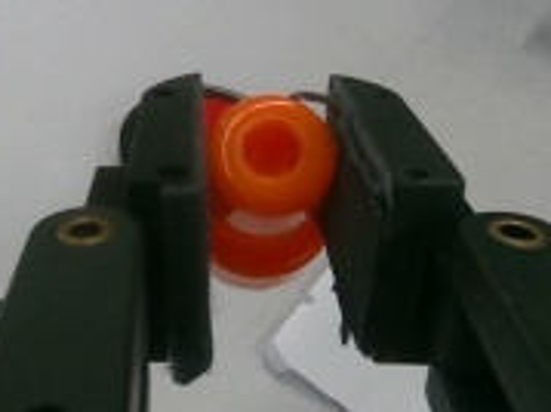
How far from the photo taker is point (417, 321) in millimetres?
90

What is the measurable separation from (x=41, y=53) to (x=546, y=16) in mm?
290

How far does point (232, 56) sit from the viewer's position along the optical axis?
1.028 ft

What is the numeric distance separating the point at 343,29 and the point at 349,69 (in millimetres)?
31

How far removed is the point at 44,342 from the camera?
5.9 cm

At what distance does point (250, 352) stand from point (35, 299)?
164 millimetres

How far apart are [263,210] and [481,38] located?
12.13 inches

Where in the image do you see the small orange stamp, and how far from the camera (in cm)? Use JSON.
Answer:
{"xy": [272, 155], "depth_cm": 10.6}

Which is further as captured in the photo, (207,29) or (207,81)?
(207,29)

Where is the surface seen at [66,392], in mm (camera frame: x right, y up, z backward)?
(-17, -15, -54)

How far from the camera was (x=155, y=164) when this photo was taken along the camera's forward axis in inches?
3.33

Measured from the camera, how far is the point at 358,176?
9.5cm

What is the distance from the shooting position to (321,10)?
35.4 cm

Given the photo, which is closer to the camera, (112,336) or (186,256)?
(112,336)

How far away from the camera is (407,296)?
0.09 meters

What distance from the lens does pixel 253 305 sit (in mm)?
234

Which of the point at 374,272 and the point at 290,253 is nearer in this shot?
the point at 374,272

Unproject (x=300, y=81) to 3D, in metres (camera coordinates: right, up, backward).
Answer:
(0.011, 0.058, -0.315)
